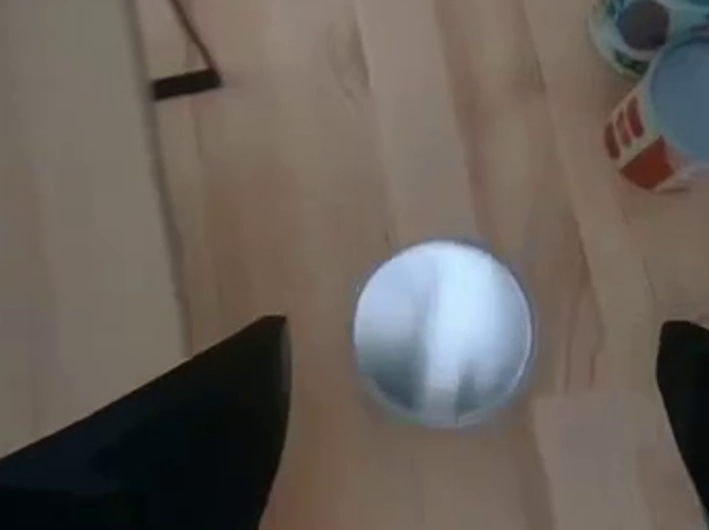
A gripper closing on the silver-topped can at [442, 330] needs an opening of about 6.4 cm.
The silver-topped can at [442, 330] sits 23.9 cm from the camera.
